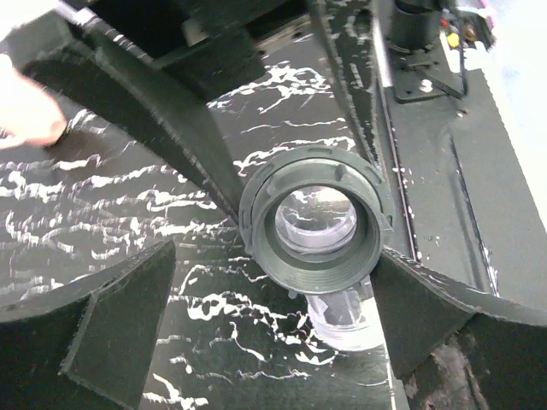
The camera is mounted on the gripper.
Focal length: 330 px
### Which lies at a shorter distance from the camera: the surface at <434, 376> or the surface at <509, 56>?
surface at <434, 376>

### Camera distance of the surface at <417, 147>? Measure in centimetres. Just the number.
38.2

### How far does the surface at <253, 334> lie from the point of view of this shot? Measure in centimetres. Just the number.
33.7

### Please estimate how far the surface at <416, 190> lies from the surface at <509, 56>. Measure in centimetres. Just the number.
21.8

### what depth is the surface at <173, 126> at
Measure in centimetres. Just the number.
12.5

### Give me the direct distance from the surface at <434, 376> to the surface at <253, 334>. Measure in centimetres. Just the number.
26.8

